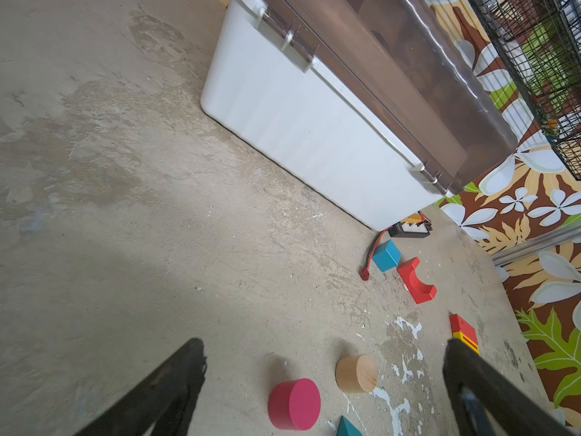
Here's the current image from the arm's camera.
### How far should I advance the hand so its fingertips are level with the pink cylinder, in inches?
1.6 inches.

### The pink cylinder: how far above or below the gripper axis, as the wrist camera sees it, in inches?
That's 4.2 inches down, gripper frame.

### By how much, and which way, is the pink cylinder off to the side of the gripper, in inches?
Something like 0.8 inches left.

